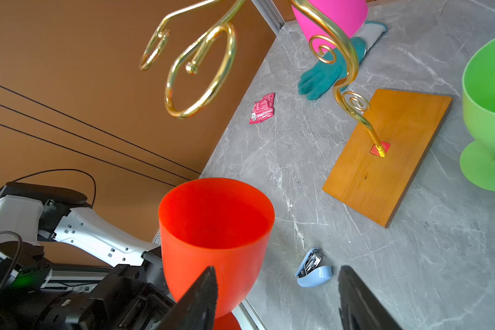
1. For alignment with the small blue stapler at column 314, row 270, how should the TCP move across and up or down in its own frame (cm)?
right 6.3 centimetres, down 20.8 centimetres
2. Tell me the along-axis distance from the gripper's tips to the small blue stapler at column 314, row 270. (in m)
0.155 metres
